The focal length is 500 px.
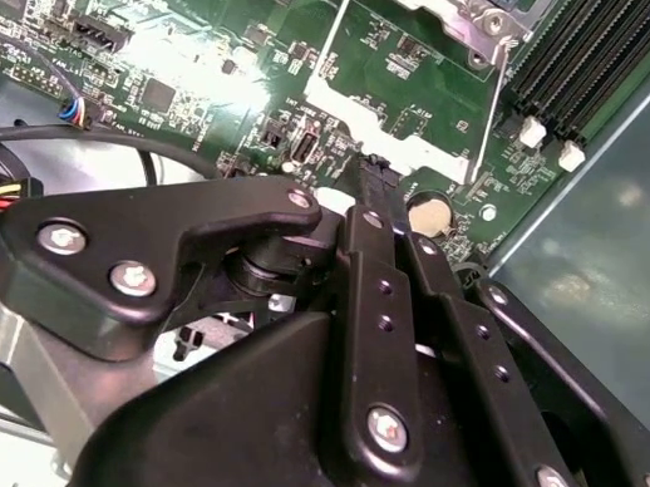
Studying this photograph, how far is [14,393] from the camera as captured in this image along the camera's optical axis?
0.257ft

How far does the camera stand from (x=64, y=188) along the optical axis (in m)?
0.227

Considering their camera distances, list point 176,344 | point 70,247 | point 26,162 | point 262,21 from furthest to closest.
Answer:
point 26,162 → point 262,21 → point 176,344 → point 70,247

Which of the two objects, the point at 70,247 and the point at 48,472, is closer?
the point at 70,247

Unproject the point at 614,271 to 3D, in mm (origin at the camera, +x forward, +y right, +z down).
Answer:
(187, 110, 11)

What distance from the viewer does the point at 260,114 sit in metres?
0.196

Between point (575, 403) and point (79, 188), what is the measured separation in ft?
0.704

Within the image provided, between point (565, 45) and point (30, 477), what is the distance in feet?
0.836

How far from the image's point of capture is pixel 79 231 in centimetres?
7.5

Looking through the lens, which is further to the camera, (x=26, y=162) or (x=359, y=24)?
(x=26, y=162)

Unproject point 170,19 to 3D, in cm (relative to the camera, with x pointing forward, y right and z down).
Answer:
(17.5, -5.6, -8.1)

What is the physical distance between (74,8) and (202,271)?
13.2cm

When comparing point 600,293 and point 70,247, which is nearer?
point 70,247

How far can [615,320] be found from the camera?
200 millimetres

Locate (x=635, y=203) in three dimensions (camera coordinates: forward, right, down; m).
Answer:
(0.177, 0.112, -0.014)

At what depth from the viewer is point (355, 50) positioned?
0.183 meters

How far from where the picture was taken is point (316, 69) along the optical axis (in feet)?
0.604

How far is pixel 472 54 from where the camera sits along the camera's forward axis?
182mm

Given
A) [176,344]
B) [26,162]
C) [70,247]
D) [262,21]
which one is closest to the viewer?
[70,247]

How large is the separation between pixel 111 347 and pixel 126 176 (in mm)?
172

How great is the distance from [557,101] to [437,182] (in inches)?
2.24

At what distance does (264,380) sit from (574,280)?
158 millimetres

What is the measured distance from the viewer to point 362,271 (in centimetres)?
9.6
